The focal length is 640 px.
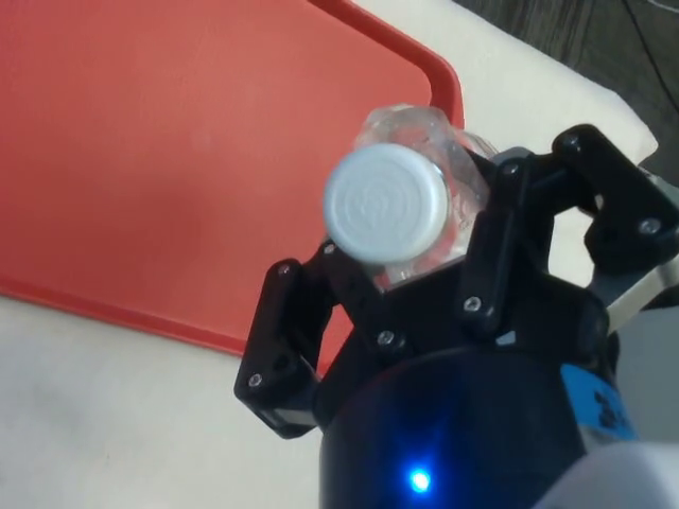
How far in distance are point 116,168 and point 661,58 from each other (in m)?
1.769

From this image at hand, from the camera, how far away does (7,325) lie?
0.382 metres

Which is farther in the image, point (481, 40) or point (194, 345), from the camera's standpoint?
point (481, 40)

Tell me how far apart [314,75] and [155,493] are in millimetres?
306

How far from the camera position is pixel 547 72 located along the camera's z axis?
1.867ft

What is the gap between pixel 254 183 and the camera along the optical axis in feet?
1.466

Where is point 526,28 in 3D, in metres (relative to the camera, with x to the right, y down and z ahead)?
(0.438, -0.563, 1.539)

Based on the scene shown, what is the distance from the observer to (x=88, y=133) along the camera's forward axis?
39.5 centimetres

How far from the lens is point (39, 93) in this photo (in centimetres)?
38.2

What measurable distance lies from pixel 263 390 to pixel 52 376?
0.282m

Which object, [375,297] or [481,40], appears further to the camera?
[481,40]

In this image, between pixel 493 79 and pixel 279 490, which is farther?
pixel 493 79

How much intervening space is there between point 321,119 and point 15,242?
8.56 inches

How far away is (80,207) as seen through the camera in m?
0.395

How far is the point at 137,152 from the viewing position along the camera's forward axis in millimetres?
409

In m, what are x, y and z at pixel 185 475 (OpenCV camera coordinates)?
(-0.105, 0.141, 0.436)

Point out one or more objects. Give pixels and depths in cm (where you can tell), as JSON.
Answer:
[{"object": "tray", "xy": [159, 159], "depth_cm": 41.6}, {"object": "white cap", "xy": [385, 204]}]

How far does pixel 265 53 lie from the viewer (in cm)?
44.5
